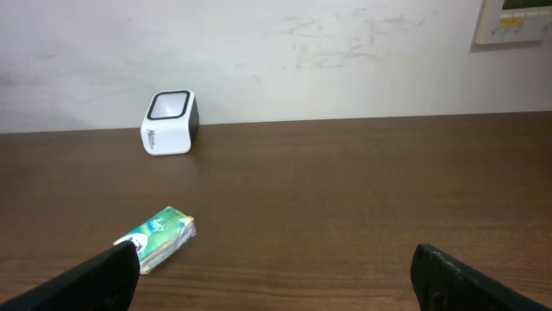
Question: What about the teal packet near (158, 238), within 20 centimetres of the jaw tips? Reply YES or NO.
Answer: NO

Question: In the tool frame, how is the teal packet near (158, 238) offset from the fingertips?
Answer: left: 12.8 centimetres, down: 13.9 centimetres, forward: 16.7 centimetres

